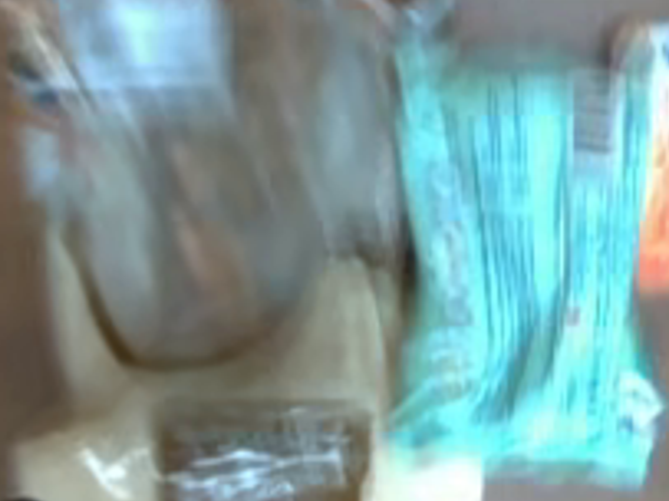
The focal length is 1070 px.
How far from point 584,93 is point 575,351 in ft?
0.245

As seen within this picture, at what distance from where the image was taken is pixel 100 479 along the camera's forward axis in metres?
0.356

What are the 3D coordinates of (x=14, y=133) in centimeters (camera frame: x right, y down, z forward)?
(-10.6, -3.9, 35.9)

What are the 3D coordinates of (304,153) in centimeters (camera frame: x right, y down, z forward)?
(-0.9, -3.3, 35.5)

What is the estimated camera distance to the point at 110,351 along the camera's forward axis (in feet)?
1.230

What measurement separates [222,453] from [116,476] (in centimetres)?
3.4

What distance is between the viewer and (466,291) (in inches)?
12.46

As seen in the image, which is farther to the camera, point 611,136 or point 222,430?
point 222,430

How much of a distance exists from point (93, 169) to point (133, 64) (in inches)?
1.50

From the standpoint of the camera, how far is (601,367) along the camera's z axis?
0.309 meters

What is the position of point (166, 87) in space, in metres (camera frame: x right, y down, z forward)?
(-0.055, -0.054, 0.352)

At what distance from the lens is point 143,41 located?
1.144 feet

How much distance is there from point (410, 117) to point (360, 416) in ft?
0.365

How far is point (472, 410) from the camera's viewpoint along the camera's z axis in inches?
12.48

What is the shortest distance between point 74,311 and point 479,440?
0.482 ft

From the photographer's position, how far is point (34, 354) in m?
0.377

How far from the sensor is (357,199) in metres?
0.358

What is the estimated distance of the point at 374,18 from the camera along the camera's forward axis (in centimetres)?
34.3

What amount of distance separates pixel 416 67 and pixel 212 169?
0.081 meters
